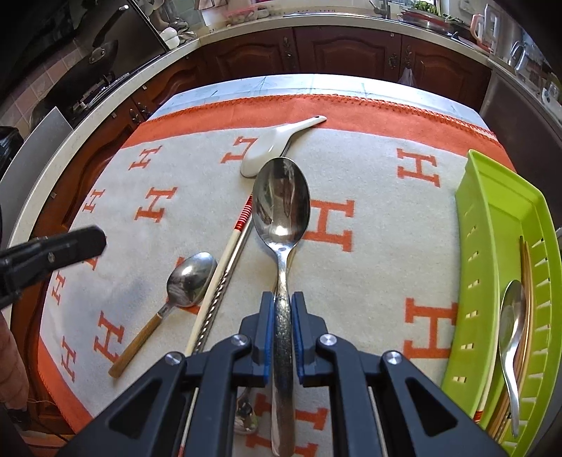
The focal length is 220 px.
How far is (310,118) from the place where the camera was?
8.25 inches

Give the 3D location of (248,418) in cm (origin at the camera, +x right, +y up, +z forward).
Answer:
(-2.1, -11.0, 10.1)

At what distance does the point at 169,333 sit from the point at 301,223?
12.6 cm

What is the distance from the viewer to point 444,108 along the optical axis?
0.726 feet

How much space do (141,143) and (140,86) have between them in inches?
11.45

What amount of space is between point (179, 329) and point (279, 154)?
16.6 cm

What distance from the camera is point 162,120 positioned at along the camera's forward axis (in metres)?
0.303

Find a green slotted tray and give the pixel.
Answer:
[492, 218]

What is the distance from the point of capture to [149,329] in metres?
0.137

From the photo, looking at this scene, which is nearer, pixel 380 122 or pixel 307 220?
pixel 307 220

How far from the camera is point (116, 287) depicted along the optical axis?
0.161 metres

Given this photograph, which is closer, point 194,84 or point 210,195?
point 210,195

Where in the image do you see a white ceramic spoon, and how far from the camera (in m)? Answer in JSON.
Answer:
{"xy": [270, 148], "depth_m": 0.179}

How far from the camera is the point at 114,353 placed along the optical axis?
13.0 cm

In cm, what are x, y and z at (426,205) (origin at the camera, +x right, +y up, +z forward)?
(12.2, 3.1, 14.9)

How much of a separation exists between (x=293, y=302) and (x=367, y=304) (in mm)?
50

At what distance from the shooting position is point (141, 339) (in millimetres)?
133

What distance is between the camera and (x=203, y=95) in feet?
1.085

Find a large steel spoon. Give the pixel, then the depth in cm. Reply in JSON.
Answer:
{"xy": [281, 207], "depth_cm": 13.8}

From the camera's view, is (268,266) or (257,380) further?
(268,266)
